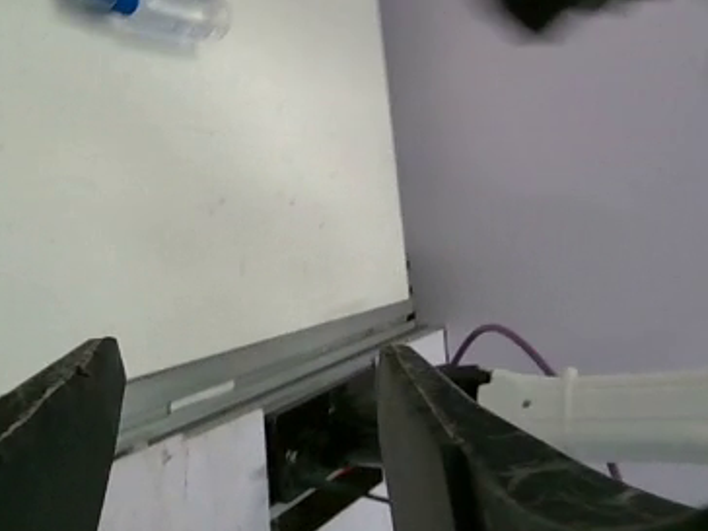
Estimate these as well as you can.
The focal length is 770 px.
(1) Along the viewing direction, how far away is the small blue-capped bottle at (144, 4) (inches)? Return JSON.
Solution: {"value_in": 17.9}
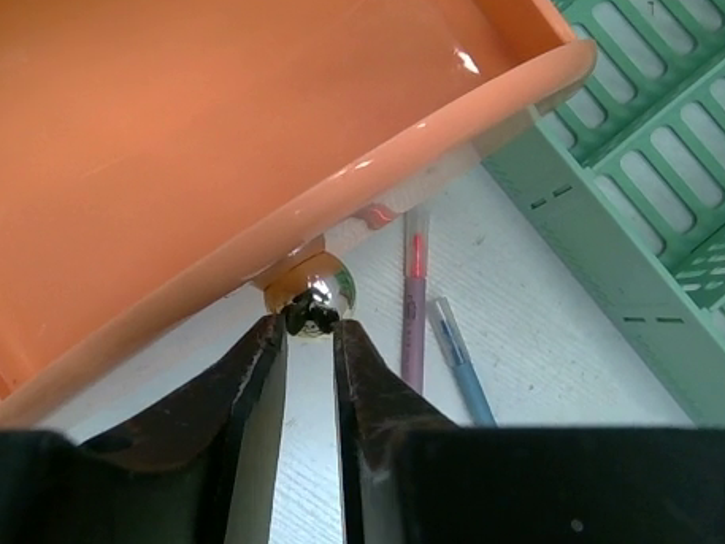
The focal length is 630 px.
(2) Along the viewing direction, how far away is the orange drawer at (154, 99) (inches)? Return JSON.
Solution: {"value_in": 7.0}
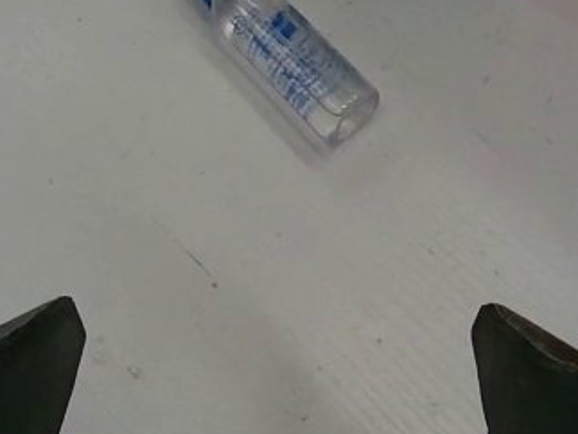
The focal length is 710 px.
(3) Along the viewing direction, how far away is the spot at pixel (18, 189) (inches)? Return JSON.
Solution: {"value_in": 12.5}
